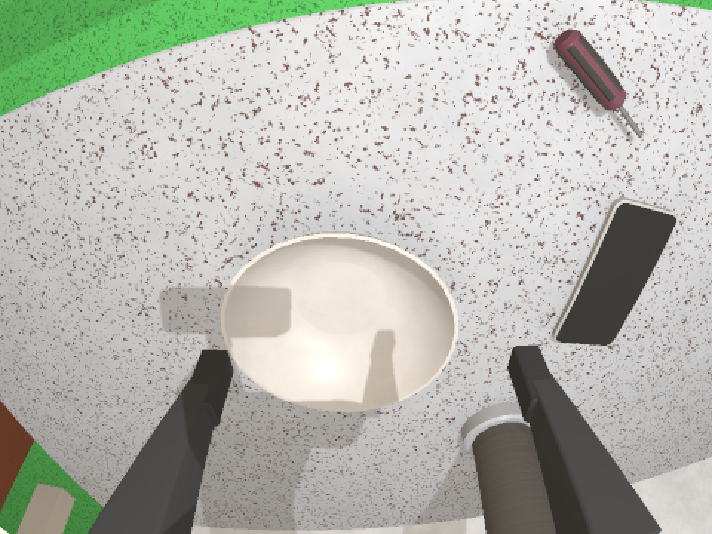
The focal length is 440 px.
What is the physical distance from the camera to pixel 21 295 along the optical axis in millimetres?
379

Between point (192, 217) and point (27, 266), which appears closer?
point (192, 217)

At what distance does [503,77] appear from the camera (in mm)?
265

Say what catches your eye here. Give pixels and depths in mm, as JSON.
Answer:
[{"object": "bowl", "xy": [338, 322], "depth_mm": 378}, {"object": "screwdriver", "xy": [592, 73], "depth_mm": 238}, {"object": "phone", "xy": [614, 272], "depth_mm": 339}]

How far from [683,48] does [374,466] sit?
0.54m

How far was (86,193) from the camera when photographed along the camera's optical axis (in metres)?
0.32

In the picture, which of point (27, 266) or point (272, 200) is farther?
point (27, 266)

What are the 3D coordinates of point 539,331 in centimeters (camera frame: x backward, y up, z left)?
(-38.7, -6.1, -17.1)

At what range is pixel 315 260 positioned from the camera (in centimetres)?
34.2

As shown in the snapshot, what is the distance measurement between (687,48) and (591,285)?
0.22 metres

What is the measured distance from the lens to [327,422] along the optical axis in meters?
0.46

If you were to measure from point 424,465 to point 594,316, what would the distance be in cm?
28.5

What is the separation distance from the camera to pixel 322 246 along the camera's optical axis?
32.7 centimetres

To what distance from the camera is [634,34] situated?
238mm

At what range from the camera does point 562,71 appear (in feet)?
0.85

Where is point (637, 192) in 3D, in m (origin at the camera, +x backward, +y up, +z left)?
(-0.305, 0.061, -0.227)

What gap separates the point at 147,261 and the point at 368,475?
0.38m
